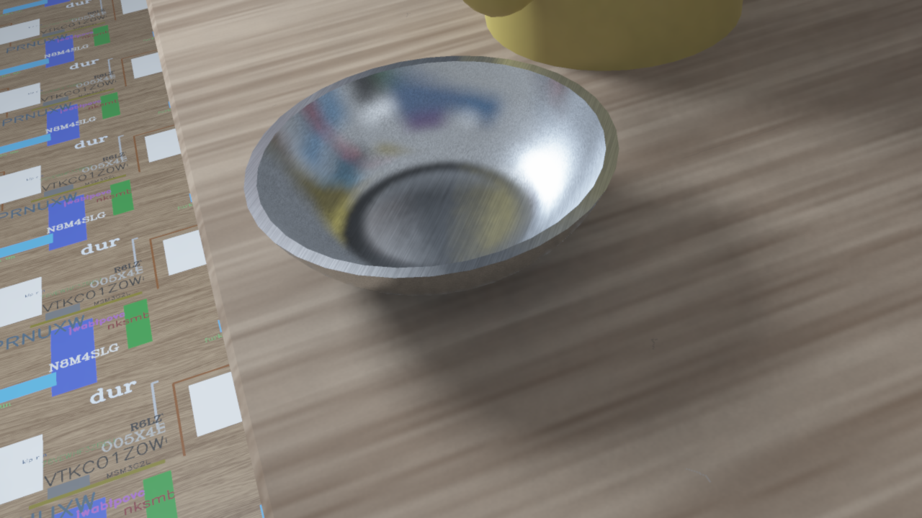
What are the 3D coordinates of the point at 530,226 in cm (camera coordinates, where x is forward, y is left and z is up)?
(21.8, -1.7, 0.8)

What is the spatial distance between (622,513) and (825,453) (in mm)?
40

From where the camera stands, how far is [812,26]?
0.932ft

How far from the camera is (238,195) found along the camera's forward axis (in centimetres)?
24.8

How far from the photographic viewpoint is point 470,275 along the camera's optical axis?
0.597 ft

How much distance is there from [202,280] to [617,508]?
124.5cm

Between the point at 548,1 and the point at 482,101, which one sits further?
the point at 548,1

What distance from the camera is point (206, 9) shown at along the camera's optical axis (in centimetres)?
34.0

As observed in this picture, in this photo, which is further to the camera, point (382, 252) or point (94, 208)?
point (94, 208)

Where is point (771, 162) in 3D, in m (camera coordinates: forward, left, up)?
(0.234, -0.082, 0.025)

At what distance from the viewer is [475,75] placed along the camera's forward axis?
0.794 feet

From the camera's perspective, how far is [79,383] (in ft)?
3.95

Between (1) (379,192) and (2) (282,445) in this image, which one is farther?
(1) (379,192)

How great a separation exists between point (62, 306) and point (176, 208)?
25.0 centimetres

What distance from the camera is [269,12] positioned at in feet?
1.09

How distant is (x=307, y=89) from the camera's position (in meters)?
0.29

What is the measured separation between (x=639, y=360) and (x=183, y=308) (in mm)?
1192
